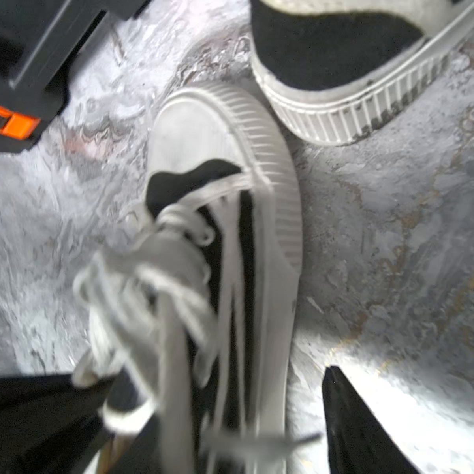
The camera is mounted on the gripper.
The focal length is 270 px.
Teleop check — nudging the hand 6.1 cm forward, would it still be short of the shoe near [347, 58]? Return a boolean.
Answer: false
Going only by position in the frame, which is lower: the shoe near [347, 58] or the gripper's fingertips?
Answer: In the frame, the gripper's fingertips appear lower than the shoe near [347, 58].
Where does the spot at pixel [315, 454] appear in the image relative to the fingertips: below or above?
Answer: In the image, the spot at pixel [315, 454] is below the fingertips.
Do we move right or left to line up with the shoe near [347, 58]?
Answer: Relative to my fingers, the shoe near [347, 58] is on my right.
